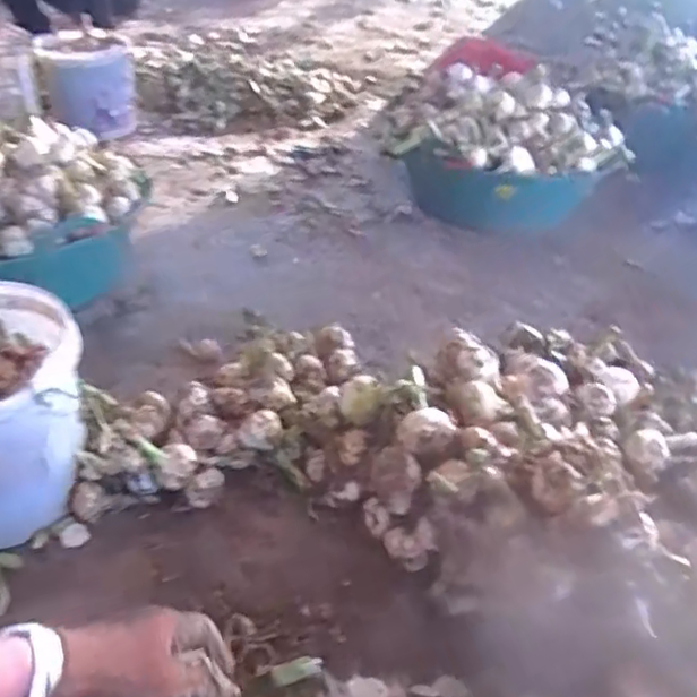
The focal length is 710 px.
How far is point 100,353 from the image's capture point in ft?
3.847

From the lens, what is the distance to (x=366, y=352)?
1282 mm

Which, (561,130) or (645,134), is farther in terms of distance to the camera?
(645,134)

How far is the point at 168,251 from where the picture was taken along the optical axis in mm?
1475

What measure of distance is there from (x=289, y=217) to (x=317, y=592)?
37.16 inches

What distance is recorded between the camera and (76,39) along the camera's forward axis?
1.819 metres

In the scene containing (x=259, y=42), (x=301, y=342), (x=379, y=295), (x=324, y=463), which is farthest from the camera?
(x=259, y=42)

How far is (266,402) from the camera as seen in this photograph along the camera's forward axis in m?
0.976

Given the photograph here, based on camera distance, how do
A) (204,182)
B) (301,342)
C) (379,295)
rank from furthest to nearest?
(204,182), (379,295), (301,342)

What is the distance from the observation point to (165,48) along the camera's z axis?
249.8 centimetres

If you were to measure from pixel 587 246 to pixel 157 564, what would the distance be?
105.0 centimetres

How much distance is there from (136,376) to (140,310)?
0.187m

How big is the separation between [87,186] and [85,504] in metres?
0.591

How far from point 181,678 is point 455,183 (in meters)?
1.229

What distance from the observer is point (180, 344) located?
1.163 meters

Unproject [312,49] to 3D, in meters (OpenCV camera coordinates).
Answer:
(-0.129, -1.087, 2.565)

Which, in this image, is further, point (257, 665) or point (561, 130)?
point (561, 130)

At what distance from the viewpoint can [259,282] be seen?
1.399 meters

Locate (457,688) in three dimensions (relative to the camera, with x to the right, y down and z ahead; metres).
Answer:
(0.112, 0.350, 0.727)

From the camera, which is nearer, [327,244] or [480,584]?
[480,584]

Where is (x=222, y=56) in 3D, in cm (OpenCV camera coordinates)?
(-40.2, -93.2, 225.0)

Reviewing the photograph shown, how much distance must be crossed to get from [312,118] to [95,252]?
107.5cm

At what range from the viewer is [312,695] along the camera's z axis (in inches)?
27.92
